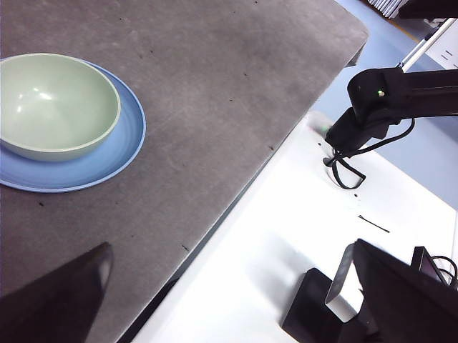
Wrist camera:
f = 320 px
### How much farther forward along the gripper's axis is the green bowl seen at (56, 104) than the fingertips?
~304 millimeters

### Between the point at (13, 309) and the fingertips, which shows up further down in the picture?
The point at (13, 309)

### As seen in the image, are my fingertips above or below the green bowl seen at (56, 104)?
Below

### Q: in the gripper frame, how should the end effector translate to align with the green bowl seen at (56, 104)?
Left by 221 millimeters, up by 7 millimeters

